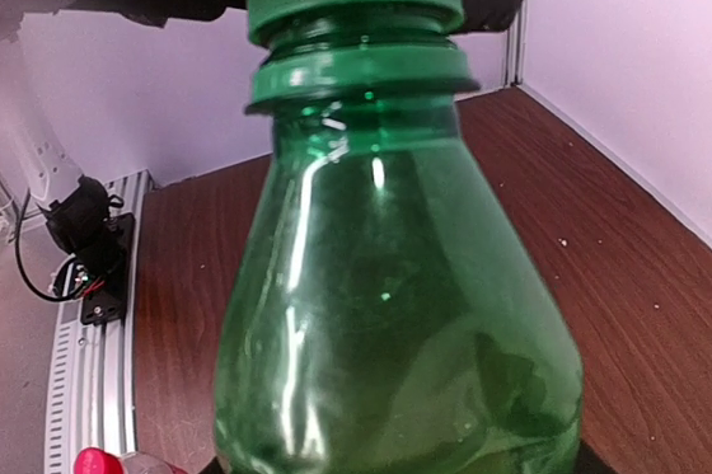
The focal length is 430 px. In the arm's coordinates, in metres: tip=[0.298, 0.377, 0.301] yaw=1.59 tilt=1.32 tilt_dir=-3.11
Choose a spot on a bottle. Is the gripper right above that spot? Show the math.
Bottle: pixel (398, 355)
Spot straight below the gripper: (404, 415)
Error right in the image: about 0.002 m
Error up in the image: about -0.014 m (measured in the arm's xy plane; from this camera angle, the point appears above the landing spot)
Image right, in the arm's axes = (cos(yaw), sin(yaw)) = (cos(1.59), sin(1.59)) = (-0.019, 1.000)
Image up, in the arm's axes = (-sin(yaw), cos(yaw)) = (-1.000, -0.019)
Move = error right * image right + error up * image up = 0.002 * (-0.019, 1.000) + (-0.014) * (-1.000, -0.019) = (0.014, 0.002) m
Goal = tip + move = (0.298, 0.377) + (0.014, 0.002) = (0.312, 0.379) m
Distance to move = sqrt(0.014^2 + 0.002^2) = 0.014 m
Lined up (within 0.02 m)? 0.014 < 0.02, so yes
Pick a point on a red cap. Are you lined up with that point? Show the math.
Red cap: pixel (99, 472)
Spot straight below the gripper: (404, 415)
Error right in the image: about -0.186 m
Error up in the image: about -0.007 m
Image right, in the arm's axes = (cos(yaw), sin(yaw)) = (cos(1.59), sin(1.59)) = (-0.019, 1.000)
Image up, in the arm's axes = (-sin(yaw), cos(yaw)) = (-1.000, -0.019)
Move = error right * image right + error up * image up = -0.186 * (-0.019, 1.000) + (-0.007) * (-1.000, -0.019) = (0.011, -0.186) m
Goal = tip + move = (0.298, 0.377) + (0.011, -0.186) = (0.309, 0.191) m
Distance to move = sqrt(0.011^2 + (-0.186)^2) = 0.186 m
Lined up (within 0.02 m)? 0.186 >= 0.02, so no
